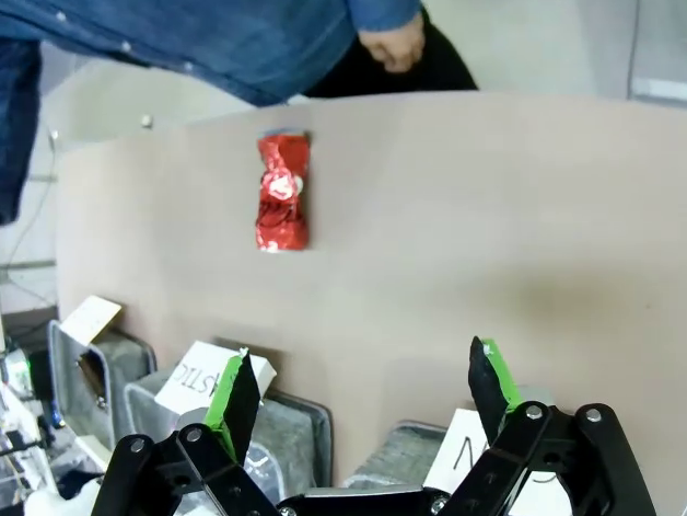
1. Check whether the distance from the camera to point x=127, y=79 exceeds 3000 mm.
Nope
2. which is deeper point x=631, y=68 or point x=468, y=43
point x=468, y=43
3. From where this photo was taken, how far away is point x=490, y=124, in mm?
340
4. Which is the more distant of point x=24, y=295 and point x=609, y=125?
point x=24, y=295
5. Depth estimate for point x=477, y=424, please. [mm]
324
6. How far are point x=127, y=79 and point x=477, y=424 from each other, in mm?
2612
